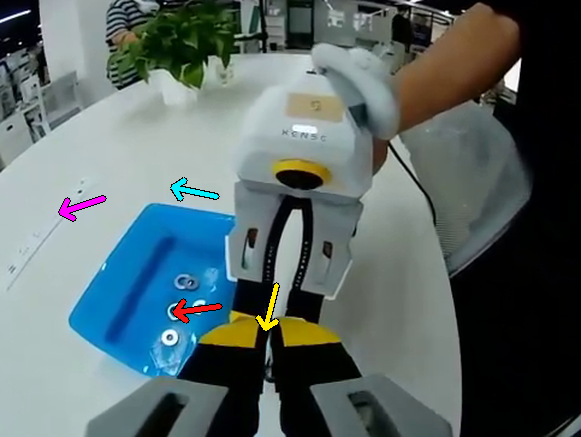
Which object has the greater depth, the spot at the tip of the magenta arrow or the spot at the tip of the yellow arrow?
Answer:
The spot at the tip of the magenta arrow.
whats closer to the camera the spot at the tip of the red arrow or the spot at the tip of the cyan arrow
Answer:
The spot at the tip of the red arrow.
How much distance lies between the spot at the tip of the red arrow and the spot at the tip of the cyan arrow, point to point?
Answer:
Approximately 21.6 centimetres.
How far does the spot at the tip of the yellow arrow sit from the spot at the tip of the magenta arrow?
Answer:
Approximately 42.9 centimetres.
